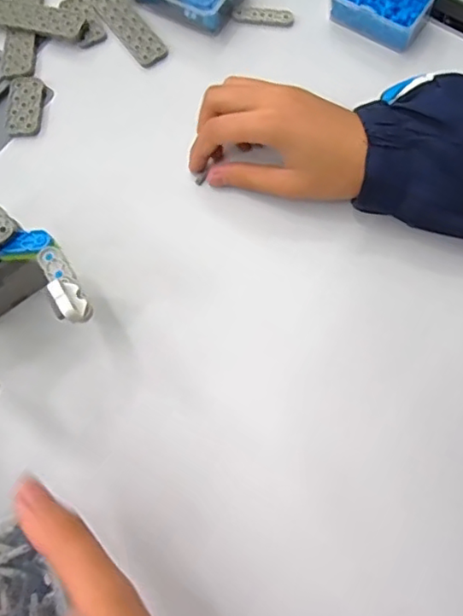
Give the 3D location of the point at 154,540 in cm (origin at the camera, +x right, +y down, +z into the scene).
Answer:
(-4.2, 12.9, 34.1)

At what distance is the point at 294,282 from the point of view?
38.7 cm

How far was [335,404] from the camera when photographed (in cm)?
36.8

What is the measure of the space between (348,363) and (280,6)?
295 mm

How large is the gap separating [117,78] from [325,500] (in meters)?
0.343

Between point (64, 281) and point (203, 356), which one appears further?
point (203, 356)

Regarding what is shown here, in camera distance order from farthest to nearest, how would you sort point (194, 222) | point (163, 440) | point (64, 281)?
point (194, 222), point (163, 440), point (64, 281)

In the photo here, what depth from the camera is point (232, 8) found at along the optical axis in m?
0.447

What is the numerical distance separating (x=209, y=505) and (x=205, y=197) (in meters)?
0.202

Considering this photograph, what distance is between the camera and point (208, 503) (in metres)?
0.351

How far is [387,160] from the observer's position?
35.1cm

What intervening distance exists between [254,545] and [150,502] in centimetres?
6.4

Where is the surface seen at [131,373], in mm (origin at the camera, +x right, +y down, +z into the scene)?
(-63, 40, 378)

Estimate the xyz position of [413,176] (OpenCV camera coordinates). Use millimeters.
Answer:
(115, -83, 350)

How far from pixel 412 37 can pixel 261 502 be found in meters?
0.341

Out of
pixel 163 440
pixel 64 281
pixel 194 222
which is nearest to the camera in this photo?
pixel 64 281

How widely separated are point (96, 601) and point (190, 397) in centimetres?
14.9

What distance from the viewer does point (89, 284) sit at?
401 mm

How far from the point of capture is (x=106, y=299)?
0.397 m

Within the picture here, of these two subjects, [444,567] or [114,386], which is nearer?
[444,567]

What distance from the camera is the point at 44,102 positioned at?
446mm

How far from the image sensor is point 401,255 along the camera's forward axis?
0.384m

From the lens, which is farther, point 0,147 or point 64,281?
point 0,147
